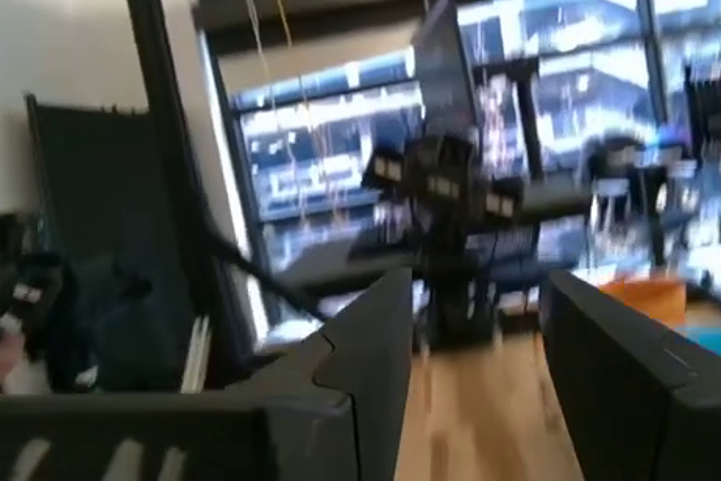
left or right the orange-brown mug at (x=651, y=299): Right.
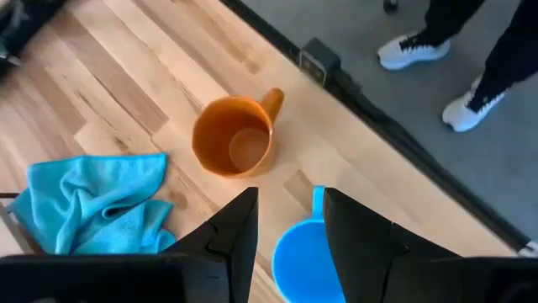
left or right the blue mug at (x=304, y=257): Right.
